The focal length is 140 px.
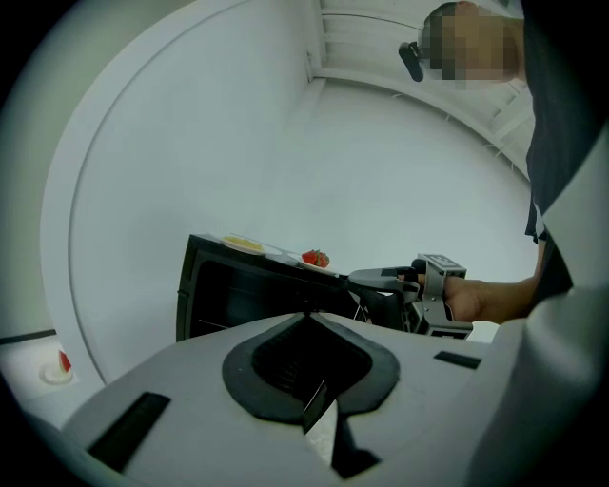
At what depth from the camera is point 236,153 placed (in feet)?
2.125

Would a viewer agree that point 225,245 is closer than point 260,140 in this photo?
Yes

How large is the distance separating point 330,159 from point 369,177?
310 mm

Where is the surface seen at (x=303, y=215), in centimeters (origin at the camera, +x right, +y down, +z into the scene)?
(-1.6, -18.6, 95.2)

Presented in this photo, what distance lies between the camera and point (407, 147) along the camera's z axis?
881 millimetres

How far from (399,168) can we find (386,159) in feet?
0.382

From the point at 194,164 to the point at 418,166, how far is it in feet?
4.636

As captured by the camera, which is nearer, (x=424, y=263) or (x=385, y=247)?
(x=424, y=263)

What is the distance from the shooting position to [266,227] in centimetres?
96.3

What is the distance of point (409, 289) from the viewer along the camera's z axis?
181mm

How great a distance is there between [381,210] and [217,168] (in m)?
0.992

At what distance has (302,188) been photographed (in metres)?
0.959

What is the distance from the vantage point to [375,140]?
0.922m

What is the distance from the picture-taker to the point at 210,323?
0.254m

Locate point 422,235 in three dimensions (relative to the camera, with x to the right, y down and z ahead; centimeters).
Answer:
(81.5, -5.4, 84.4)

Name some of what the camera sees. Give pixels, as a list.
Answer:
- fridge (238, 297)

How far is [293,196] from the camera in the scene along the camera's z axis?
961 mm

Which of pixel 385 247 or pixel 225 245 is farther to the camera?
pixel 385 247
